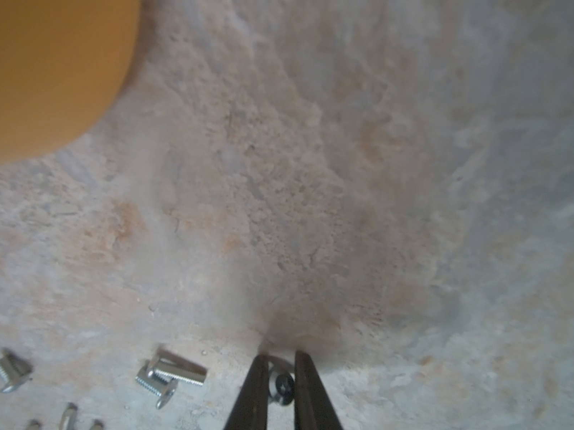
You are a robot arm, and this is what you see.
The surface at [524, 373] sits 9.1 cm from the camera.
The segment joining the surface at [277, 369] and the surface at [262, 330] has a length of 1.8 cm.
Subtracting the depth of the surface at [350, 76] from that of the surface at [475, 321] gives 2.2 cm.
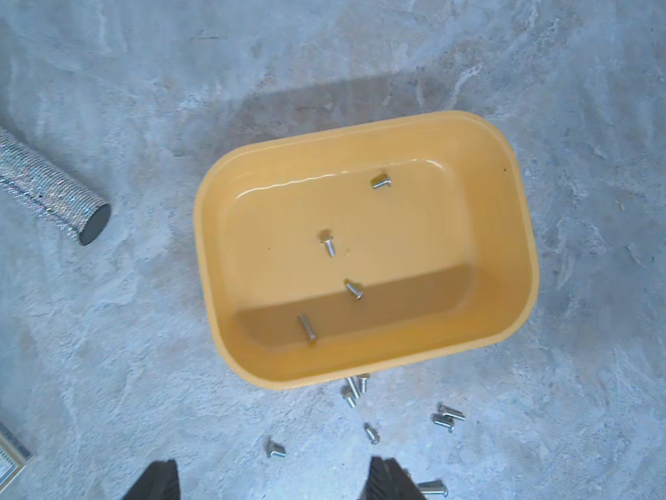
The surface at [571, 32] sits 39.1 cm from the camera.
The segment joining the surface at [251, 157] and the surface at [571, 32] has a length of 31.9 cm.
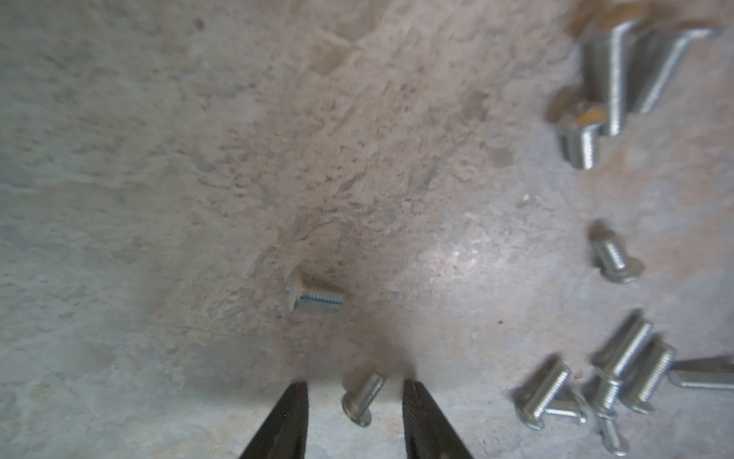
The surface at [580, 229] sits 7.4 cm from the camera.
The segment joining the surface at [247, 375] and the surface at [493, 307] has a length of 7.8 cm.
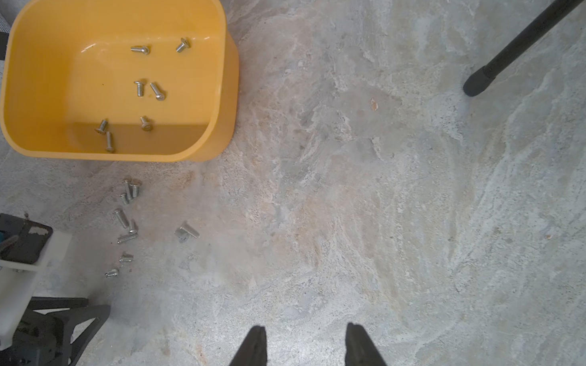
The surface at [40, 180] sits 36.6 cm from the camera.
The segment joining the surface at [480, 235] and the surface at [523, 286] has a length of 5.6 cm.
